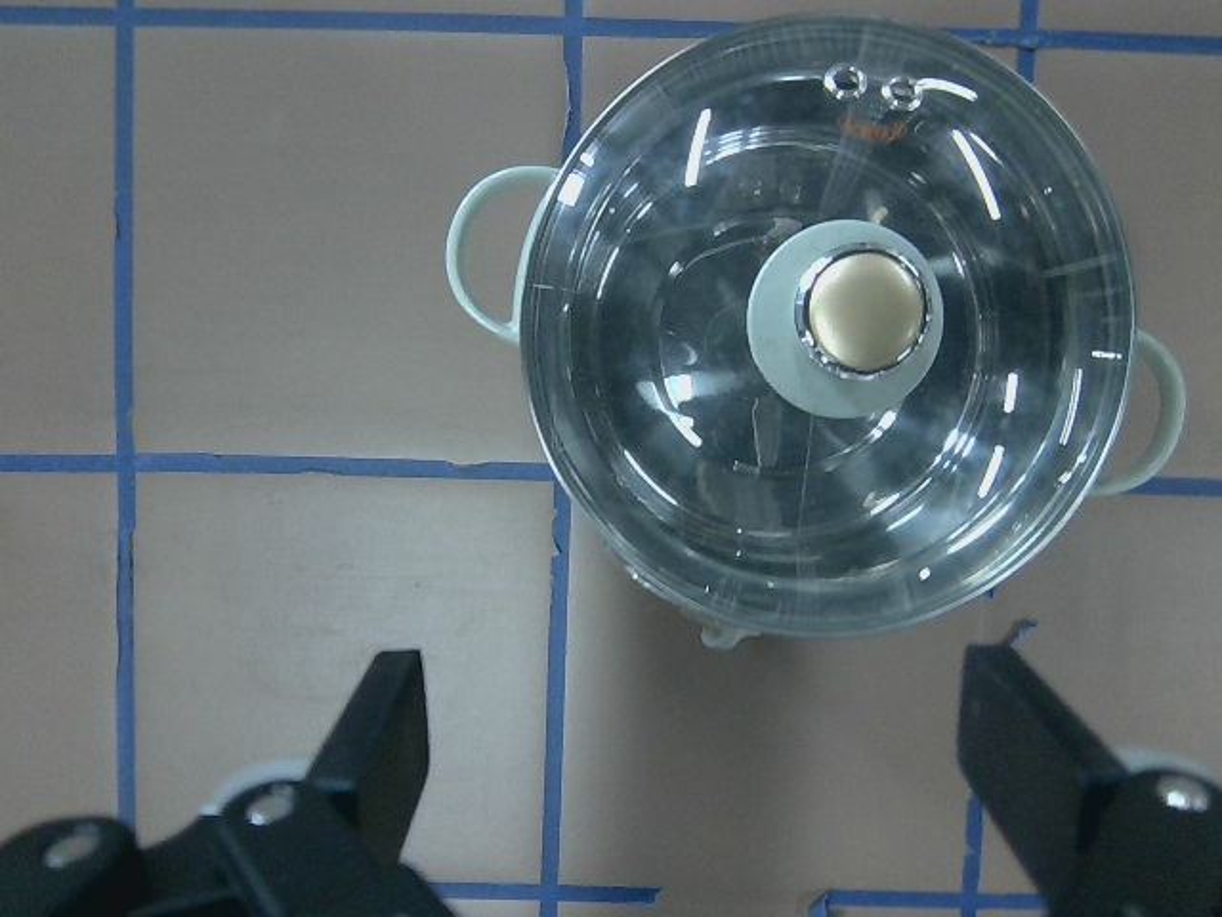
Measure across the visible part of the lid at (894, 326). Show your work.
Real size ~ 23.6 cm
Edge pixels: (522, 326), (1133, 326)
Size in the image = 1133 - 522 = 611 px
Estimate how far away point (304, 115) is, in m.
0.472
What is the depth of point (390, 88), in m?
0.470
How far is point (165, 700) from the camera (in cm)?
49.6
